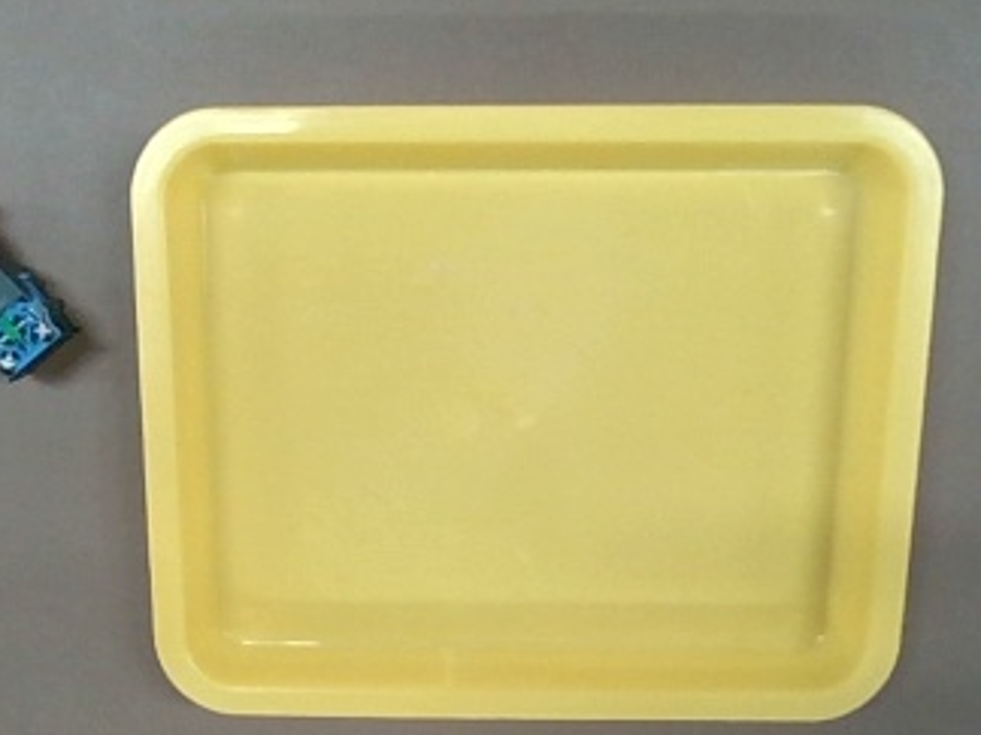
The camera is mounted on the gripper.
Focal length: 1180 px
From the image, the width of the tray is estimated at 33.0 cm.
The range from the camera to the tray is 52.4 cm.
